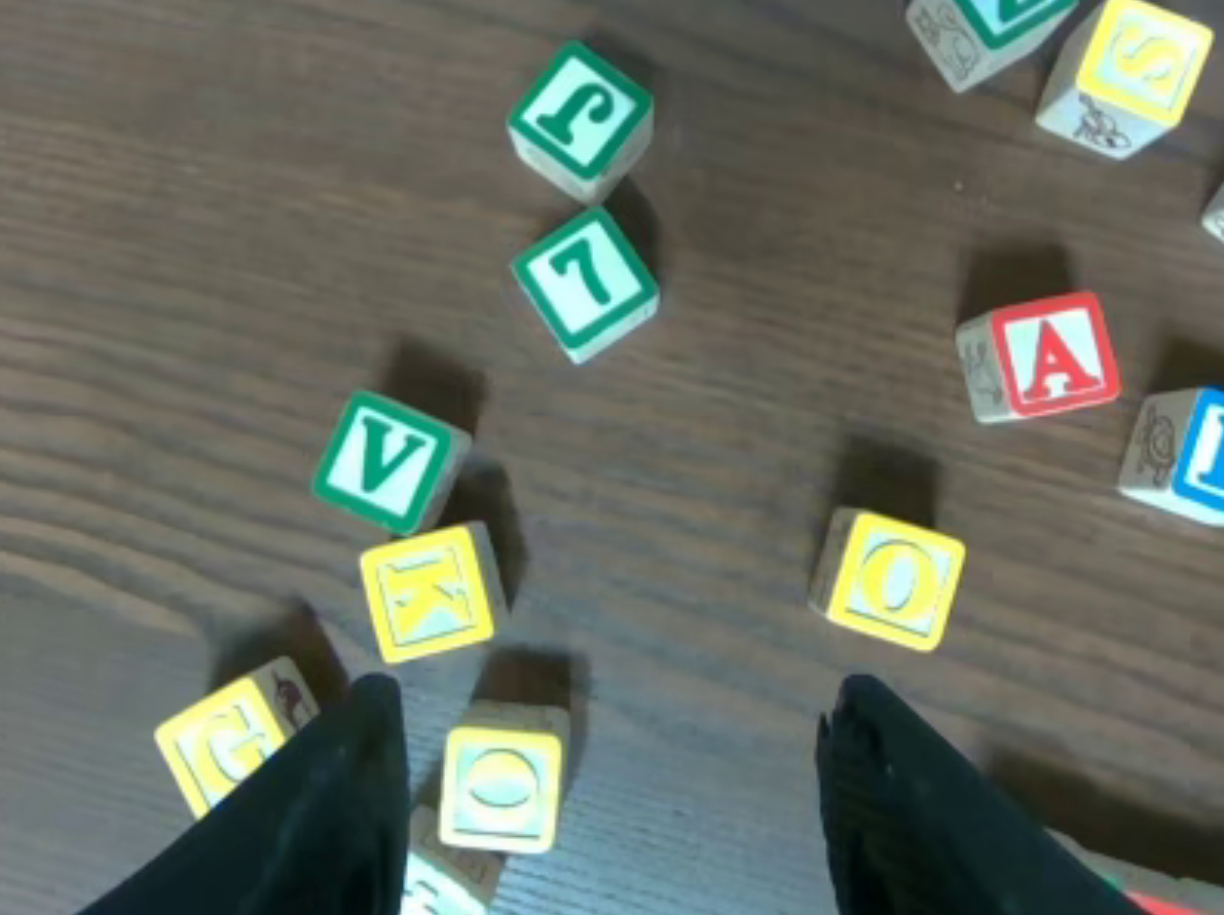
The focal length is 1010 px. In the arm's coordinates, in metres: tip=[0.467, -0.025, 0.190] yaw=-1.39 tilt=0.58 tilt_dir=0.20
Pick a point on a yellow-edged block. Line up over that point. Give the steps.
Yellow-edged block: at (436, 605)
Where the gripper would land: (606, 581)
Gap right in the picture ≈ -0.045 m
Gap up in the picture ≈ -0.005 m
Picture right, in the arm's axes = (cos(yaw), sin(yaw)) = (cos(-1.39), sin(-1.39)) = (0.180, -0.984)
Picture up, in the arm's axes = (-sin(yaw), cos(yaw)) = (0.984, 0.180)
Move = gap right * picture right + gap up * picture up = -0.045 * (0.180, -0.984) + (-0.005) * (0.984, 0.180) = (-0.013, 0.043) m
Target = tip + move = (0.467, -0.025) + (-0.013, 0.043) = (0.454, 0.018) m
Distance to move = sqrt((-0.013)^2 + 0.043^2) = 0.045 m
Lined up before moving (within 0.02 m)? 0.045 >= 0.02, so no
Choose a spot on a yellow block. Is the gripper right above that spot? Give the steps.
Yellow block: at (1148, 44)
Where the gripper would land: (606, 581)
Gap right in the picture ≈ 0.145 m
Gap up in the picture ≈ 0.146 m
Picture right, in the arm's axes = (cos(yaw), sin(yaw)) = (cos(-1.39), sin(-1.39)) = (0.180, -0.984)
Picture up, in the arm's axes = (-sin(yaw), cos(yaw)) = (0.984, 0.180)
Move = gap right * picture right + gap up * picture up = 0.145 * (0.180, -0.984) + 0.146 * (0.984, 0.180) = (0.170, -0.116) m
Target = tip + move = (0.467, -0.025) + (0.170, -0.116) = (0.637, -0.141) m
Distance to move = sqrt(0.170^2 + (-0.116)^2) = 0.206 m
Lined up (within 0.02 m)? 0.206 >= 0.02, so no
